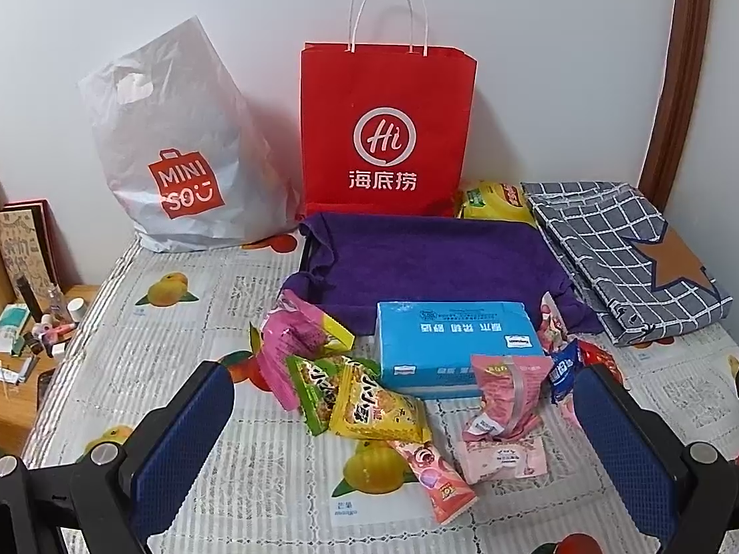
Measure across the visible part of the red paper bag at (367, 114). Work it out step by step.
Real size: about 22.5 cm
Edges: (301, 114), (468, 116)
Size in the image = sqrt((468 - 301)^2 + (116 - 114)^2) = 167 px
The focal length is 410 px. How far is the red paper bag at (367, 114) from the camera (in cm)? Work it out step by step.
Distance from the camera = focal length * real size / size in the image = 410 * 22.5 / 167 = 55.2 cm
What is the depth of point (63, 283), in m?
0.693
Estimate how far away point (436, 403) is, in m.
0.375
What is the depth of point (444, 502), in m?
0.266
